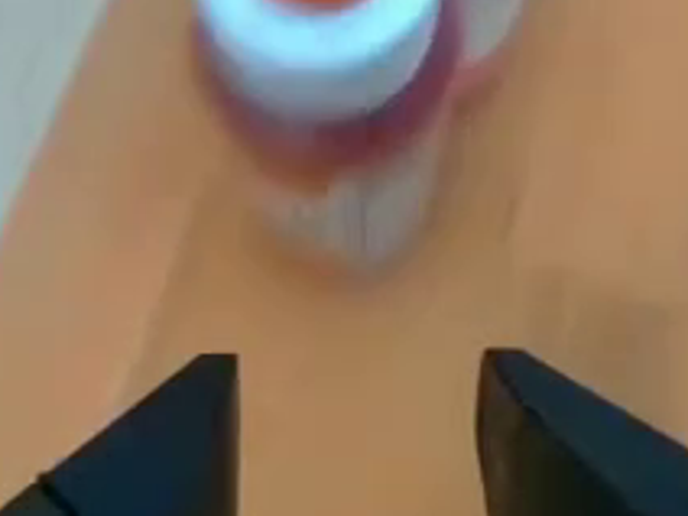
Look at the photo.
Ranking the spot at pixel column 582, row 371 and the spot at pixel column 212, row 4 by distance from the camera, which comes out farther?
The farther one is the spot at pixel column 582, row 371.
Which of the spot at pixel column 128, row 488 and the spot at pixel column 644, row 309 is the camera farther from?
The more distant is the spot at pixel column 644, row 309.
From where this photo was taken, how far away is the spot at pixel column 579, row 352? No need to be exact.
It's roughly 8 inches from the lens.
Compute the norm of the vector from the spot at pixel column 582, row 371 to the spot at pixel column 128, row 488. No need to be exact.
Roughly 5 inches.
